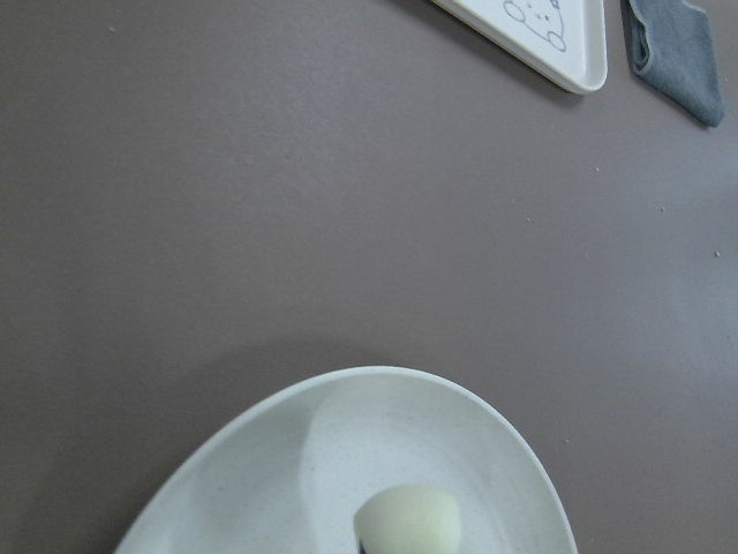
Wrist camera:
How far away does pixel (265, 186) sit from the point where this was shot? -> Somewhere near 217 millimetres.
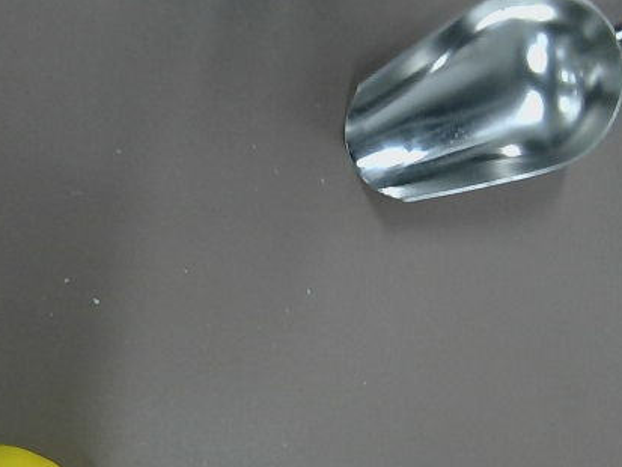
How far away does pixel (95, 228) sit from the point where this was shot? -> Somewhere near 373 millimetres.
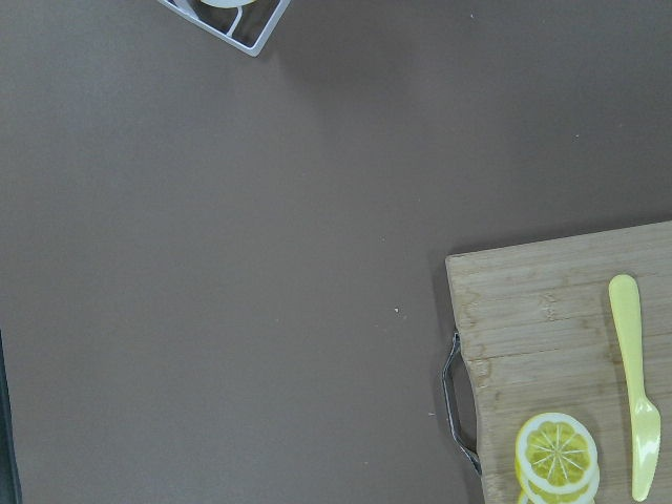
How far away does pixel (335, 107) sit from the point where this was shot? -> Somewhere near 417 millimetres.
